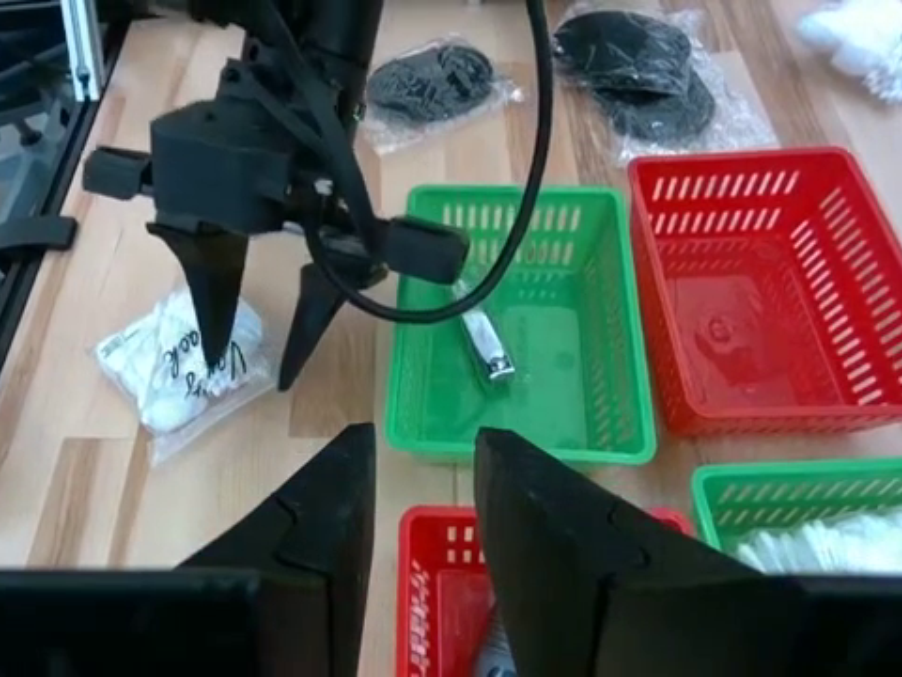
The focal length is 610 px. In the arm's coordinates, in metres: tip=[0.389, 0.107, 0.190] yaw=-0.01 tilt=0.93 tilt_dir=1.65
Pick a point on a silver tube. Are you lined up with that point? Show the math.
Silver tube: at (489, 352)
Where the gripper would land if it went straight down: (437, 612)
Error right in the picture ≈ 0.036 m
Error up in the picture ≈ 0.127 m
Picture right, in the arm's axes = (cos(yaw), sin(yaw)) = (cos(-0.01), sin(-0.01)) = (1.000, -0.010)
Picture up, in the arm's axes = (-sin(yaw), cos(yaw)) = (0.010, 1.000)
Move = error right × picture right + error up × picture up = 0.036 × (1.000, -0.010) + 0.127 × (0.010, 1.000) = (0.037, 0.127) m
New position = tip + move = (0.389, 0.107) + (0.037, 0.127) = (0.426, 0.234) m
Distance to move = √(0.037² + 0.127²) = 0.132 m
Lined up (within 0.02 m)? 0.132 ≥ 0.02, so no
